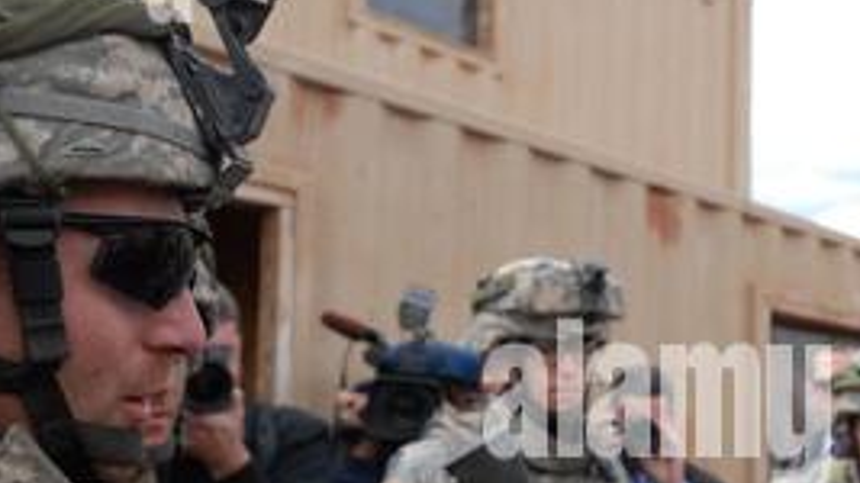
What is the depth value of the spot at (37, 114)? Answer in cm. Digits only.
190.4
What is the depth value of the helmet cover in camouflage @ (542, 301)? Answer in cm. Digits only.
345.0
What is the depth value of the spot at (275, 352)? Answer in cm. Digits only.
358.3
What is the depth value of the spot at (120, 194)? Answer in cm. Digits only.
196.4
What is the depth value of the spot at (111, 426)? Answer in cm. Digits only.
195.5
